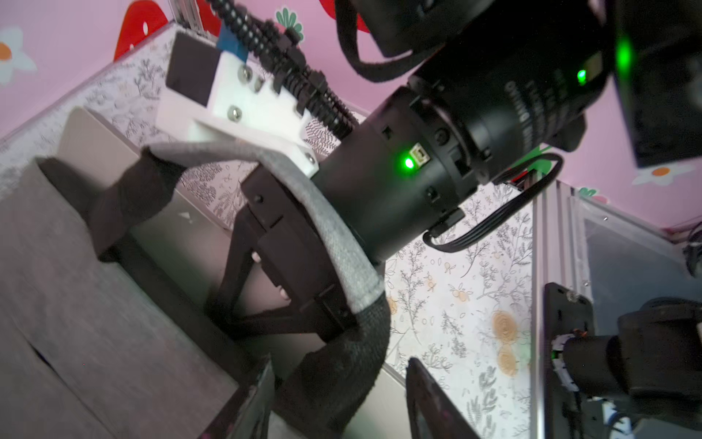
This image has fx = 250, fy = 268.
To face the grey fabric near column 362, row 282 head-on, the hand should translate 0.6 cm right and 3.2 cm up.
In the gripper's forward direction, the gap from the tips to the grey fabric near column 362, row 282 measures 0.5 cm.
